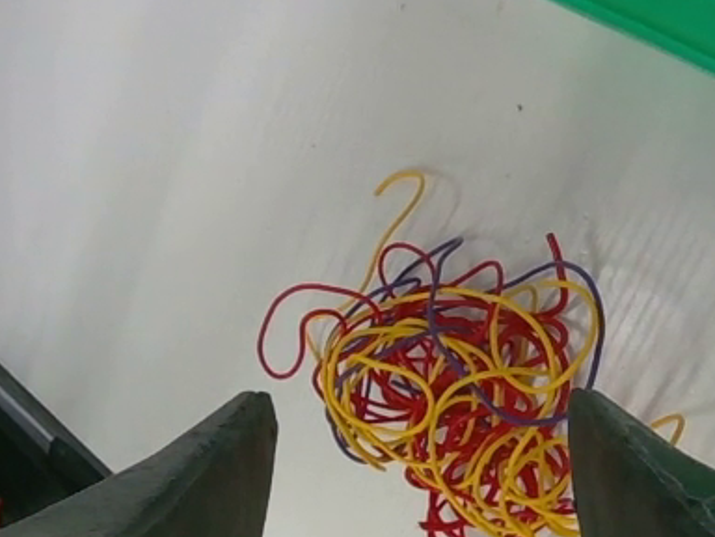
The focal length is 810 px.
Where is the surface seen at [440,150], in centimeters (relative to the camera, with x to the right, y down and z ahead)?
(3.3, -4.5, 31.4)

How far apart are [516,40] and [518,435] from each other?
144 millimetres

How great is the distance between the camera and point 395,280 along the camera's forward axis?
31.3 cm

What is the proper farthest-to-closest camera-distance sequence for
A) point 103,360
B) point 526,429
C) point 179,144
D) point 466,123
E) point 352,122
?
point 103,360
point 179,144
point 352,122
point 466,123
point 526,429

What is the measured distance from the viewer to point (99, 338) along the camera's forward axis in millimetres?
433

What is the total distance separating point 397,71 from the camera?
326 mm

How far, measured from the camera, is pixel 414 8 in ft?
1.056

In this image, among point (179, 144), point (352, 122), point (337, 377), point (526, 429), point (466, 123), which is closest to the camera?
point (526, 429)

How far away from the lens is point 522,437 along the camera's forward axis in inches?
9.76

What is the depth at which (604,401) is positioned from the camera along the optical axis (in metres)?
0.130

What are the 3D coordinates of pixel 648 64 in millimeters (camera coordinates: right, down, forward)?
(99, -68, 267)

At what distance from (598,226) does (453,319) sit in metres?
0.062

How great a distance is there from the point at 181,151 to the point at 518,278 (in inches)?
7.53

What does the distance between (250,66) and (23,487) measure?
0.265 metres

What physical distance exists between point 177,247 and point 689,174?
241 millimetres

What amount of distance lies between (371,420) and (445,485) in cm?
3.7

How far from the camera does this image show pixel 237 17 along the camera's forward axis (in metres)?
0.377

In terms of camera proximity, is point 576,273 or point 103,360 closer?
point 576,273

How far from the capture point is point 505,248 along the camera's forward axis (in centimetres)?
29.7

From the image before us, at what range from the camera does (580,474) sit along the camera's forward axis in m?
0.134

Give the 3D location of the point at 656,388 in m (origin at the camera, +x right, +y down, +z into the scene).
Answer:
(0.102, 0.041, 0.263)

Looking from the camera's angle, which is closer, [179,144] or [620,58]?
[620,58]

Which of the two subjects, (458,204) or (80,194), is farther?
(80,194)
